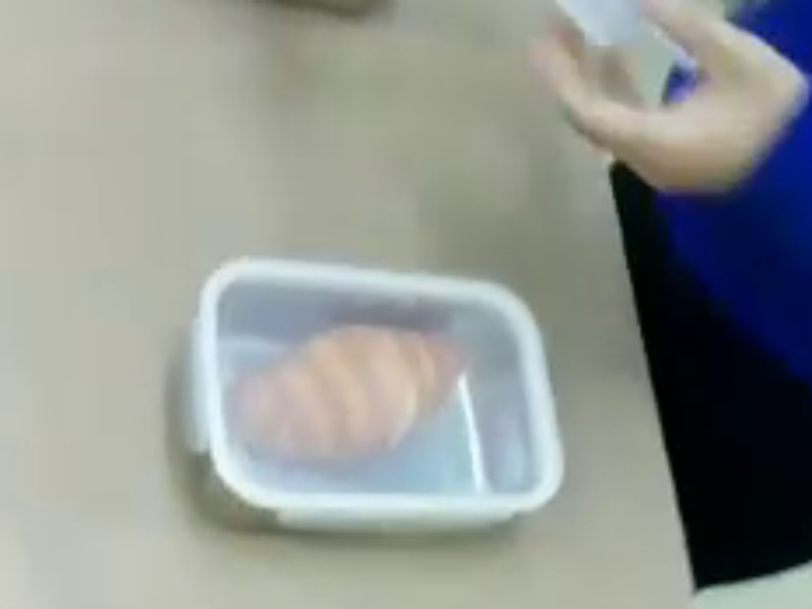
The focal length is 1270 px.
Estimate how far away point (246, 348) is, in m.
0.653
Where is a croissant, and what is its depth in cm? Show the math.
Position in the image: (355, 390)
Edges: (348, 327), (348, 460)
Apparent size = 460 - 327 = 133 px
Actual size: about 6.9 cm
Depth = focal length * actual size / apparent size = 1270 * 6.9 / 133 = 65.9 cm
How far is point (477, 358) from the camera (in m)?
0.701
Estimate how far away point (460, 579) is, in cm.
67.6
